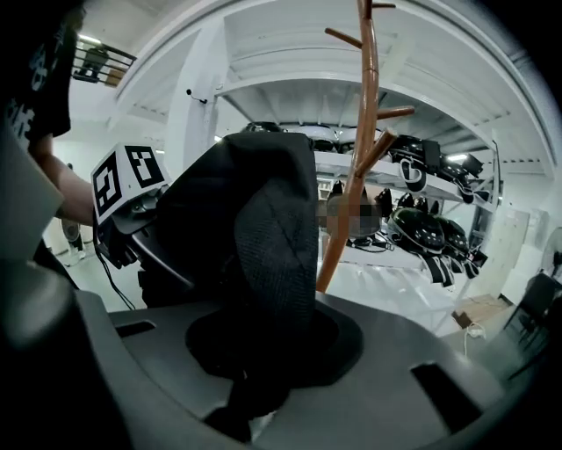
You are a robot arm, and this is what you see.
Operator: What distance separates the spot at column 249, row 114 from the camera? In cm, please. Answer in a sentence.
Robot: The spot at column 249, row 114 appears at a camera distance of 88.3 cm.
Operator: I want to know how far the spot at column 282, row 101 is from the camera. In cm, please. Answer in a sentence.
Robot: The distance from the camera to the spot at column 282, row 101 comes out to 68.7 cm.
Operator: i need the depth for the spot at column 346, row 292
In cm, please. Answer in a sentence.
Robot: The distance from the camera to the spot at column 346, row 292 is 84.7 cm.
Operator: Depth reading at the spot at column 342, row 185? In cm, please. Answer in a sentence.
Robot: Relative to the camera, the spot at column 342, row 185 sits at a depth of 108.4 cm.
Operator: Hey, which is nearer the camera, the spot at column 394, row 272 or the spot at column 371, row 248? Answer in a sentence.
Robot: Looking at the spot at column 394, row 272 and the spot at column 371, row 248, the camera sits closer to the spot at column 371, row 248.
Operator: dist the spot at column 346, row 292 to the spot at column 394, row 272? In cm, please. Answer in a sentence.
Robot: Going straight from the spot at column 346, row 292 to the spot at column 394, row 272 covers 64.5 cm.
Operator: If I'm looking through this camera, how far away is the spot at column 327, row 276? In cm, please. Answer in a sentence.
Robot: The range from the camera to the spot at column 327, row 276 is 27.2 cm.
